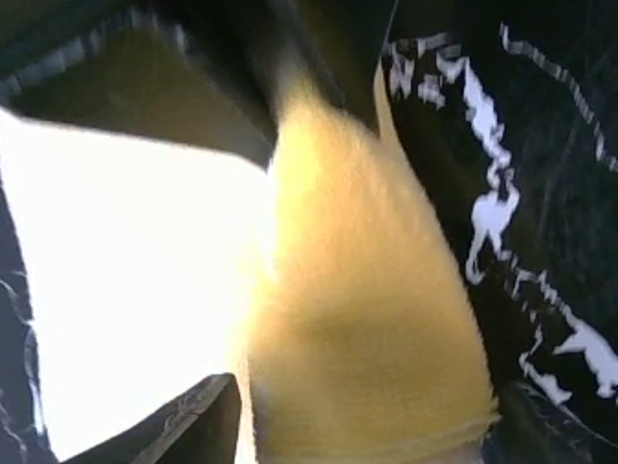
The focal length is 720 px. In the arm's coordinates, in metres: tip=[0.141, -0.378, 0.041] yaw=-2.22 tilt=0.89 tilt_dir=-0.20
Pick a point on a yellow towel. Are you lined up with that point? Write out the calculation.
Yellow towel: pixel (364, 364)
Where the gripper would land if lowered straight down: (367, 403)
Error right in the picture ≈ 0.004 m
Error up in the picture ≈ 0.010 m
Picture right, in the arm's axes = (cos(yaw), sin(yaw)) = (cos(-2.22), sin(-2.22)) = (-0.605, -0.797)
Picture up, in the arm's axes = (-sin(yaw), cos(yaw)) = (0.797, -0.605)
Move = error right · picture right + error up · picture up = 0.004 · (-0.605, -0.797) + 0.010 · (0.797, -0.605) = (0.006, -0.009) m
Target = tip + move = (0.141, -0.378) + (0.006, -0.009) = (0.147, -0.387) m
Length of the move = √(0.006² + (-0.009)²) = 0.011 m
Lined up (within 0.02 m)? 0.011 < 0.02, so yes
